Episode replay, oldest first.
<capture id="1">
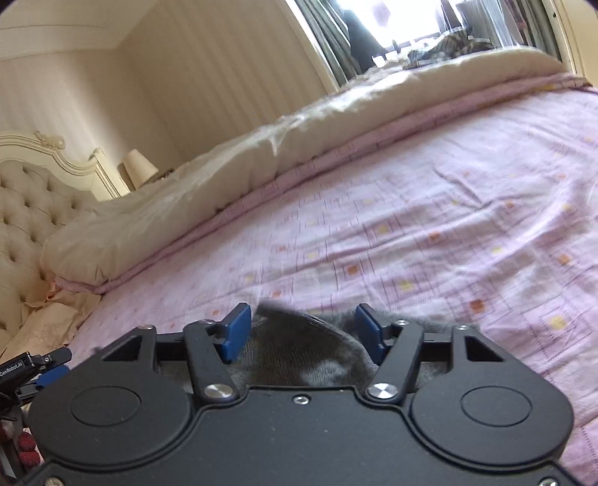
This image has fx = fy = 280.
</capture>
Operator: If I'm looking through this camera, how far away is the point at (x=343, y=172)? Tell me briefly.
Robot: The point at (x=343, y=172) is at a depth of 45.6 cm.
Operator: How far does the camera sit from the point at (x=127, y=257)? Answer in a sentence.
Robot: In camera coordinates, the point at (x=127, y=257) has a depth of 59.5 cm.
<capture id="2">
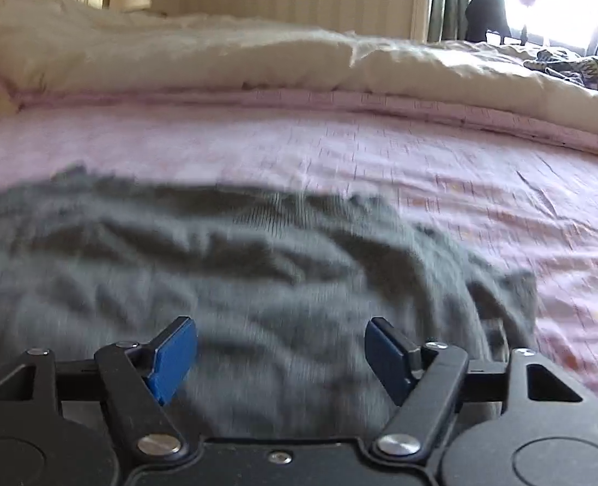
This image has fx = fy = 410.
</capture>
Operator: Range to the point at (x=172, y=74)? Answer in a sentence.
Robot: The estimated depth of the point at (x=172, y=74) from the camera is 59.6 cm.
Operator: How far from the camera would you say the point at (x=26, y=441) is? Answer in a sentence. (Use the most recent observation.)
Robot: Along the camera's viewing axis, the point at (x=26, y=441) is 4.9 cm out.
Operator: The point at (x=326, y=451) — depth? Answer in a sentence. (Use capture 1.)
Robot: In camera coordinates, the point at (x=326, y=451) has a depth of 4.0 cm.
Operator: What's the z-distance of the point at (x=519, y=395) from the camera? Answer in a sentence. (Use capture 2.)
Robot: The distance from the camera to the point at (x=519, y=395) is 6.7 cm.
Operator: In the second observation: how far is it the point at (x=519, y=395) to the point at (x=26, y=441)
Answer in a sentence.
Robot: The segment joining the point at (x=519, y=395) and the point at (x=26, y=441) has a length of 8.9 cm.
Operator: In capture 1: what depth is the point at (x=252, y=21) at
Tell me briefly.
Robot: The depth of the point at (x=252, y=21) is 143.4 cm.
